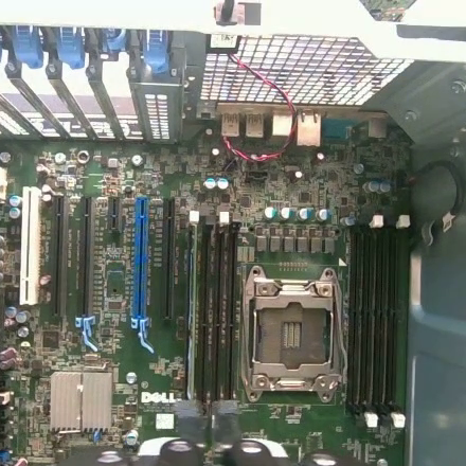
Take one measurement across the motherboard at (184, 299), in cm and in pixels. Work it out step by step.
True span: about 30.8 cm
Edges: (6, 299), (406, 299)
Apparent span = 406 - 6 = 400 px
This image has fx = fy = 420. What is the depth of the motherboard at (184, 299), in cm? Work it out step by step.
Distance = focal length * true span / apparent span = 420 * 30.8 / 400 = 32.3 cm
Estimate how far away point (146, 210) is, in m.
0.314
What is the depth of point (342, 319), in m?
0.324
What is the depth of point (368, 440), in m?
0.324
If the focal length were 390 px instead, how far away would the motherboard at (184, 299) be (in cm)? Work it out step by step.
Distance = focal length * true span / apparent span = 390 * 30.8 / 400 = 30.0 cm
